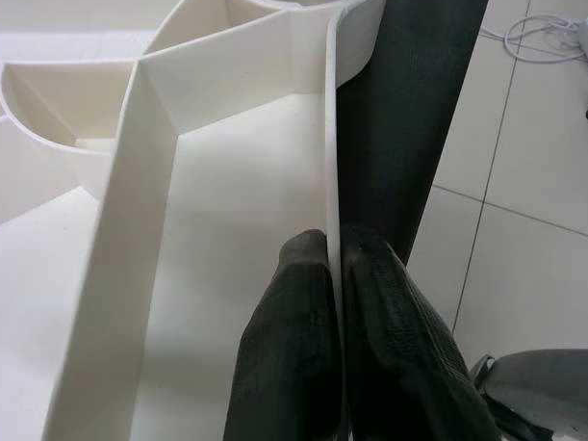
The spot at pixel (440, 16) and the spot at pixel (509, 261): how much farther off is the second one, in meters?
0.662 m
